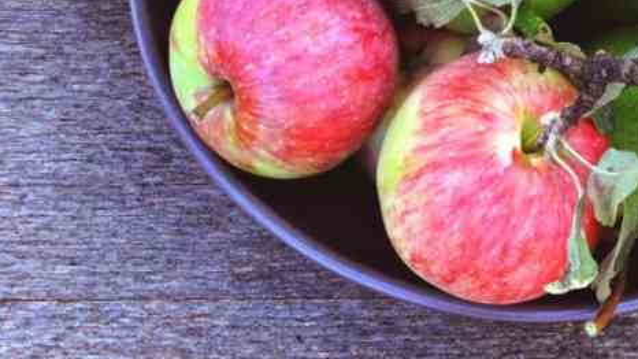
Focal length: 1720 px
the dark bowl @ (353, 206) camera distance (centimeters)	61.0
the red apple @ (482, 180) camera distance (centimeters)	53.1
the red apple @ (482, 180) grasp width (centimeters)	7.7
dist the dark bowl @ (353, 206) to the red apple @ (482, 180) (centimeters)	9.5
